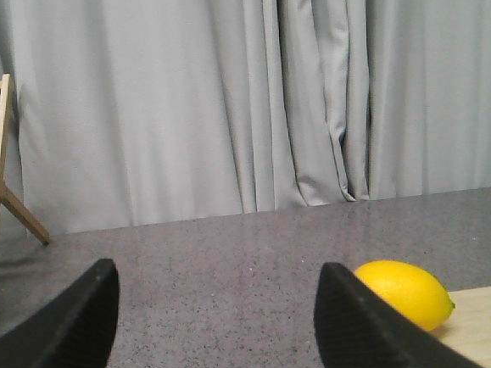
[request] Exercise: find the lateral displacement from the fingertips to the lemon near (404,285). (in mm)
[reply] Something like 161 mm to the right.
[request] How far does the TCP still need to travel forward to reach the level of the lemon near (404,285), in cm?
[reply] 20.2 cm along the approach axis.
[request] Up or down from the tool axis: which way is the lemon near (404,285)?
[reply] You'd move down.
